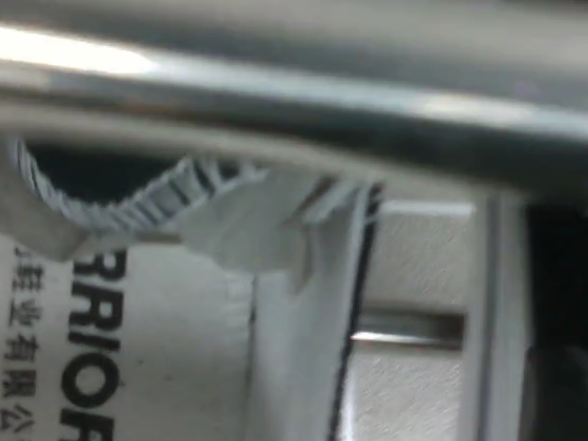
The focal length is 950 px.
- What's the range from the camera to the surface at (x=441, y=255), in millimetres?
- Approx. 270 mm.
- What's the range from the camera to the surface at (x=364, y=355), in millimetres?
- Approx. 253 mm.
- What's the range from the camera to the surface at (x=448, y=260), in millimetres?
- Approx. 270 mm.
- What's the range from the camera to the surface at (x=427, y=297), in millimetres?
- Approx. 264 mm.
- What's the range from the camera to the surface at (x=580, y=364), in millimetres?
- Approx. 106 mm.
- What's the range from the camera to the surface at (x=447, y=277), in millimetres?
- Approx. 268 mm.
